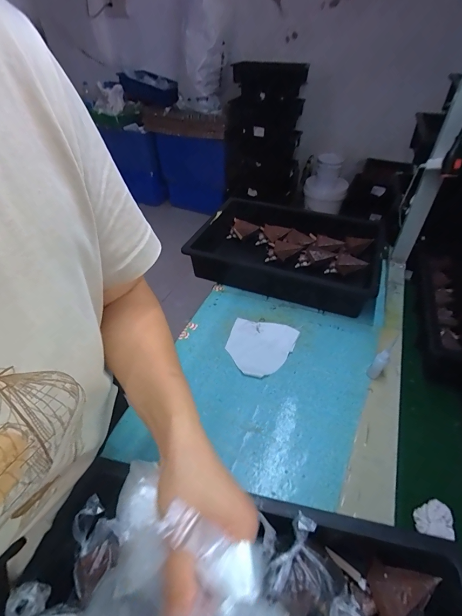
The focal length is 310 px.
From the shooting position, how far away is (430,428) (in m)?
0.557

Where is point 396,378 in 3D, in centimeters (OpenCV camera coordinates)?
(31.8, 13.7, 60.2)

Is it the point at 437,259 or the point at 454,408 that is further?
the point at 437,259

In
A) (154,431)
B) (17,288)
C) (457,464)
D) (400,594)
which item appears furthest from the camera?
(457,464)

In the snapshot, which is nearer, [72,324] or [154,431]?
[72,324]

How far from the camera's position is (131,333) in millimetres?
328

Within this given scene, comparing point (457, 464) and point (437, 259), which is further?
point (437, 259)

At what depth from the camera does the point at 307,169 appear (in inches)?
96.62

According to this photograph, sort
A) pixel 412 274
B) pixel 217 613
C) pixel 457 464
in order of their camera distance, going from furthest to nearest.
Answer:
pixel 412 274 > pixel 457 464 > pixel 217 613

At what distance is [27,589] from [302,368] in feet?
1.589

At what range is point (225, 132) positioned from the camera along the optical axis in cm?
214.5

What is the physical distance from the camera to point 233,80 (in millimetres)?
1957

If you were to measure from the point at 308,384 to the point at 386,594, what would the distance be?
303mm

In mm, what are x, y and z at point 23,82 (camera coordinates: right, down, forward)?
(-112, -122, 169)

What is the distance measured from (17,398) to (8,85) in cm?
17.7

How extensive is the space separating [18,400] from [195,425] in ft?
0.438

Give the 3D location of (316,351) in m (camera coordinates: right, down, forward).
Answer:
(0.177, 0.091, 0.647)

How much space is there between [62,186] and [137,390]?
186 mm

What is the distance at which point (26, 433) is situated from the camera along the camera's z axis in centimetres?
20.7

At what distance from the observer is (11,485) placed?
0.695 ft

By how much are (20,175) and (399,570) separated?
0.511m

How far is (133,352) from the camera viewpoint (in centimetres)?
31.7

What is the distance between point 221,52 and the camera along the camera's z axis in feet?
6.683
